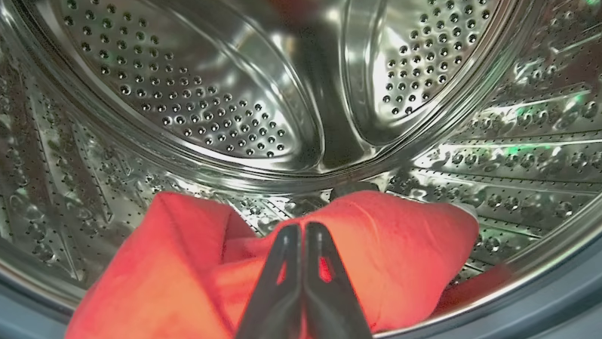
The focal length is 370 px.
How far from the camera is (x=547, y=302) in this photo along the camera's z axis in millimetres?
184

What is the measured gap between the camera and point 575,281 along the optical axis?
0.579ft

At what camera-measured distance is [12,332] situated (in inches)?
6.00

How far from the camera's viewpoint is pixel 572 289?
0.579 feet

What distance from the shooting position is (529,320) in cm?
18.7

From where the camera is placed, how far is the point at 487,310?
0.667 feet

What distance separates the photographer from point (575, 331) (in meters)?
0.168
